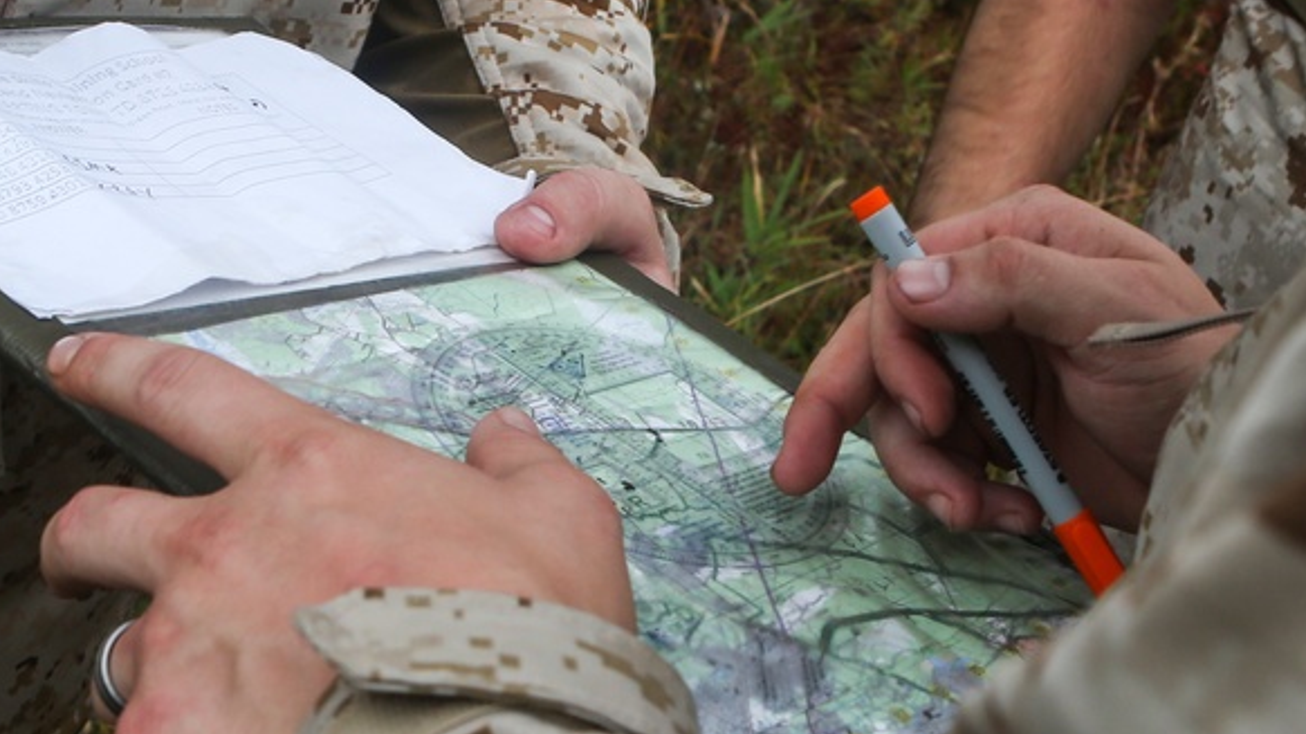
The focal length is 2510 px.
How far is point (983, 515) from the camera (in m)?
0.713
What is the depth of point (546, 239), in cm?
79.0
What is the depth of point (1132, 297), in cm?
74.0
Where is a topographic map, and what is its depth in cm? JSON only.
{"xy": [699, 519], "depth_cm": 68.6}
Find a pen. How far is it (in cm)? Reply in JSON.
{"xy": [999, 411], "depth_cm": 73.5}
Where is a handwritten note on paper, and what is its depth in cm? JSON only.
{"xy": [131, 160], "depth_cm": 75.6}
